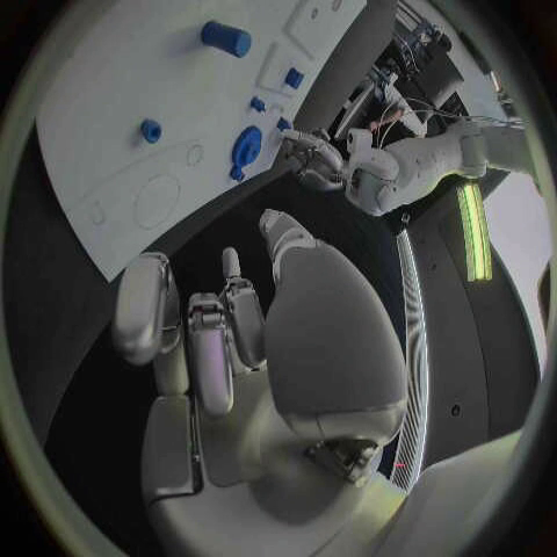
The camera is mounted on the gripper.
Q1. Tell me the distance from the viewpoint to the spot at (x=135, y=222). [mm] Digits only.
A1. 132

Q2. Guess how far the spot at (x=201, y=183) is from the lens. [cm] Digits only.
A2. 19.9

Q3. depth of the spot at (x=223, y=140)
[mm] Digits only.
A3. 176

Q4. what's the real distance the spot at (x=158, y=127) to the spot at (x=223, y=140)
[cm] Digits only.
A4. 12.0

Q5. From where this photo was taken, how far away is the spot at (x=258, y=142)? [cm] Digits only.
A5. 21.8

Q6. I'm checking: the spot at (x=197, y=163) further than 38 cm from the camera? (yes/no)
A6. no

